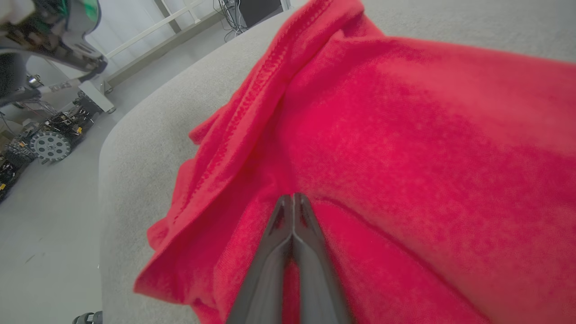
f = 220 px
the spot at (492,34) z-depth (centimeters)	15
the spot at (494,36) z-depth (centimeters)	15
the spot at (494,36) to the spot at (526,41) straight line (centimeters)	2
